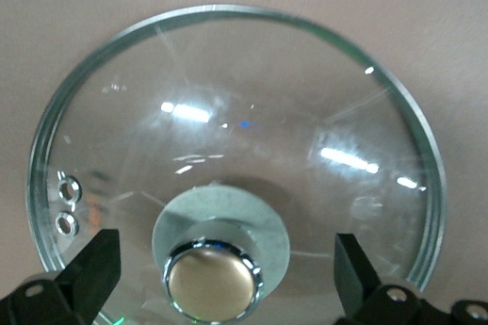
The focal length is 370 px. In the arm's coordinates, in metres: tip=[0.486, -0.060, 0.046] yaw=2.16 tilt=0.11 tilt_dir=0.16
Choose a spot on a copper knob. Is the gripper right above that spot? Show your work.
Copper knob: pixel (214, 282)
Where the gripper would land: (227, 252)
Error right in the image ≈ -0.006 m
Error up in the image ≈ -0.011 m
Image right, in the arm's axes = (cos(yaw), sin(yaw)) = (cos(2.16), sin(2.16)) = (-0.556, 0.831)
Image up, in the arm's axes = (-sin(yaw), cos(yaw)) = (-0.831, -0.556)
Move = error right · image right + error up · image up = -0.006 · (-0.556, 0.831) + (-0.011) · (-0.831, -0.556) = (0.012, 0.001) m
New position = tip + move = (0.486, -0.060) + (0.012, 0.001) = (0.498, -0.059) m
Distance to move = √(0.012² + 0.001²) = 0.012 m
Lined up (within 0.02 m)? 0.012 < 0.02, so yes
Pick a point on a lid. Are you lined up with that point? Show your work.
Lid: pixel (230, 100)
Where the gripper would land: (227, 252)
Error right in the image ≈ -0.002 m
Error up in the image ≈ 0.062 m
Image right, in the arm's axes = (cos(yaw), sin(yaw)) = (cos(2.16), sin(2.16)) = (-0.556, 0.831)
Image up, in the arm's axes = (-sin(yaw), cos(yaw)) = (-0.831, -0.556)
Move = error right · image right + error up · image up = -0.002 · (-0.556, 0.831) + 0.062 · (-0.831, -0.556) = (-0.050, -0.036) m
New position = tip + move = (0.486, -0.060) + (-0.050, -0.036) = (0.436, -0.096) m
Distance to move = √((-0.050)² + (-0.036)²) = 0.062 m
Lined up (within 0.02 m)? 0.062 ≥ 0.02, so no
